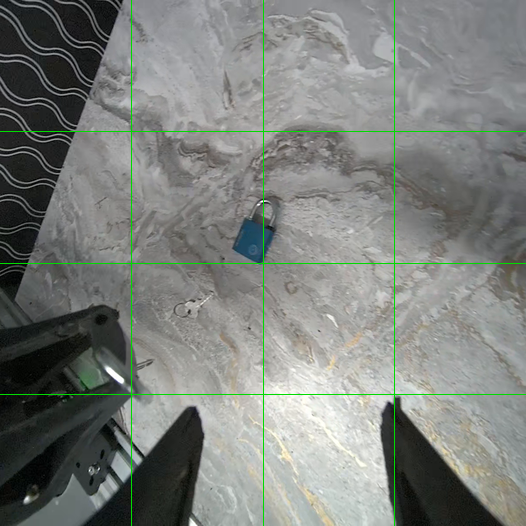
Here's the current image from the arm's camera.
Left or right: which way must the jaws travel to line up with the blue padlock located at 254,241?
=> left
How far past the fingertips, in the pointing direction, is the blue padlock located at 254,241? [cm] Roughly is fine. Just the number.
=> 21
